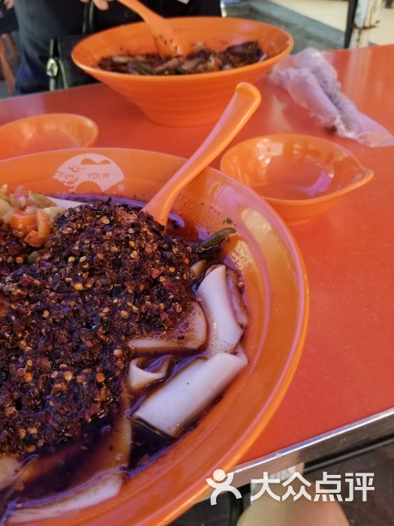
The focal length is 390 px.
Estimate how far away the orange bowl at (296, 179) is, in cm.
33.0
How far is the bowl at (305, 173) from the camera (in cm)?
33.0
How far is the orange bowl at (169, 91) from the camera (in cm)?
48.3
